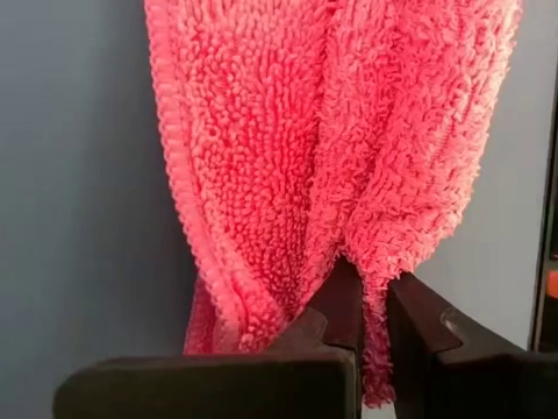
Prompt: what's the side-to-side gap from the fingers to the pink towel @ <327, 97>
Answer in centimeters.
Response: 1.2 centimeters to the left.

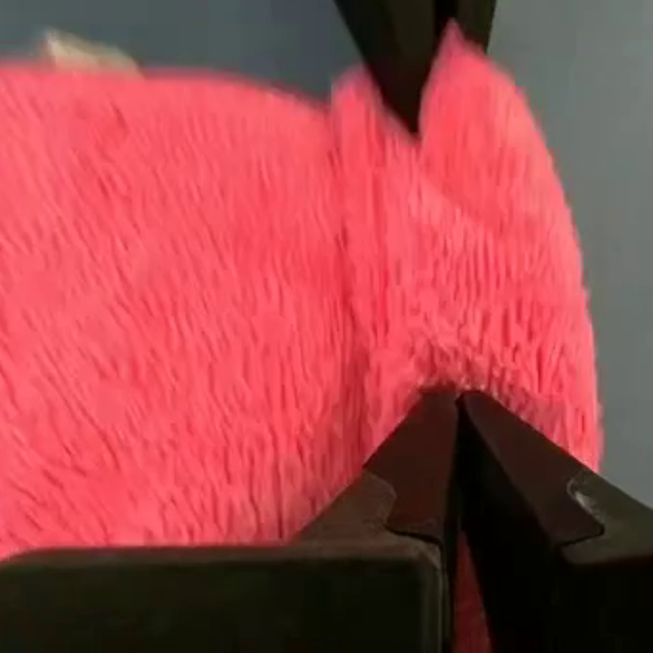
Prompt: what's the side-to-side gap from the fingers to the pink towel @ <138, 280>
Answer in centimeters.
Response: 5.7 centimeters to the left.

